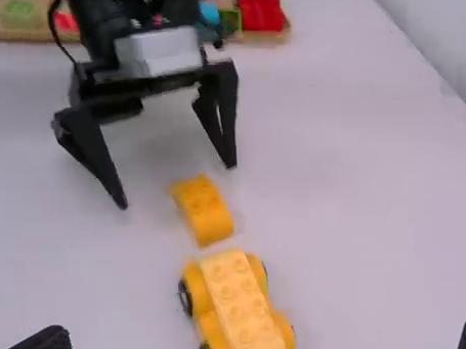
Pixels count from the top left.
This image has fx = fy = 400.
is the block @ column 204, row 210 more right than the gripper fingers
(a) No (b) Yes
a

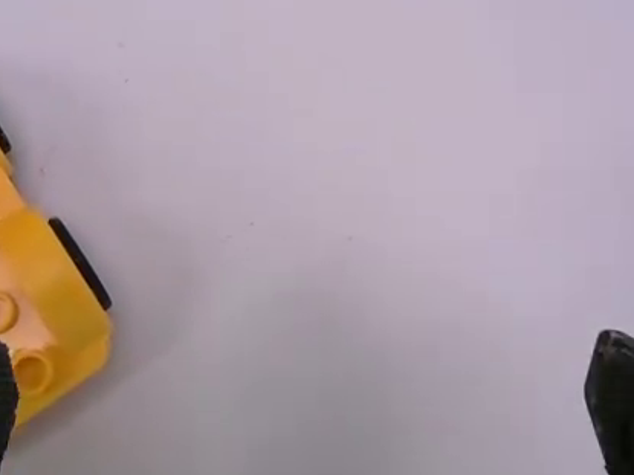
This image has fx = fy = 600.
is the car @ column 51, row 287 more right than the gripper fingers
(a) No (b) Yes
a

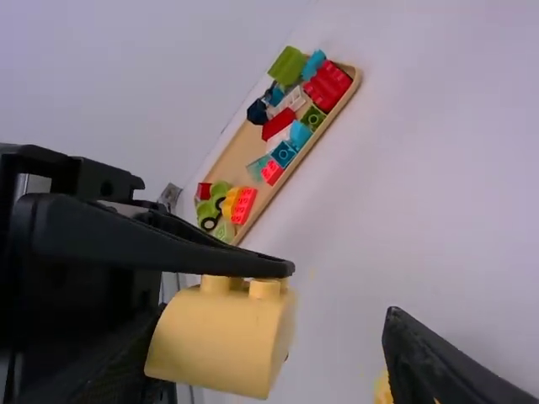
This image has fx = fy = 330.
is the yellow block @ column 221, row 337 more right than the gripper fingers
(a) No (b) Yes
a

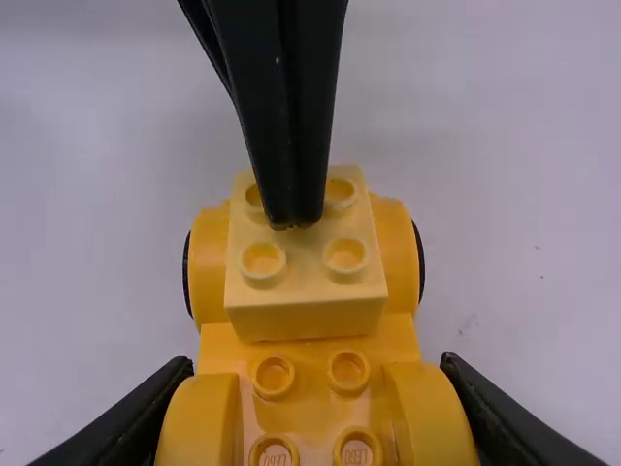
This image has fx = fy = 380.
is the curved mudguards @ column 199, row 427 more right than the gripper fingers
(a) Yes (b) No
b

